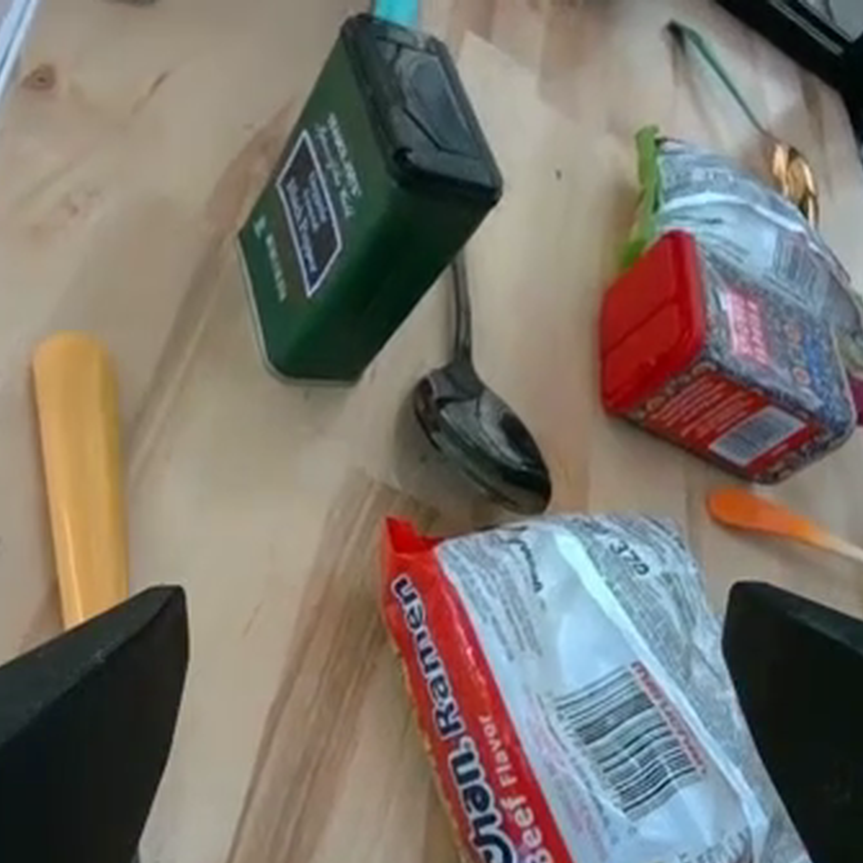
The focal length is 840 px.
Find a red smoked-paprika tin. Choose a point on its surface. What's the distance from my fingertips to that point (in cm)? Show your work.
Where the fingertips would meet: at (460, 617), depth ≈ 11.0 cm
Red smoked-paprika tin: at (722, 374), depth ≈ 28.6 cm
Ahead = object depth − fingertip depth = 28.6 − 11.0 = 17.6 cm
Right of the fingertips ≈ 10.6 cm
Down from the fingertips ≈ -5.2 cm
Straight-line distance = √(ahead² + right² + down²) = √(17.6² + 10.6² + (-5.2)²) = 21.2 cm
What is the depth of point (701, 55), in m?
0.56
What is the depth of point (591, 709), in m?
0.19
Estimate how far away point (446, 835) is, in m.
0.20
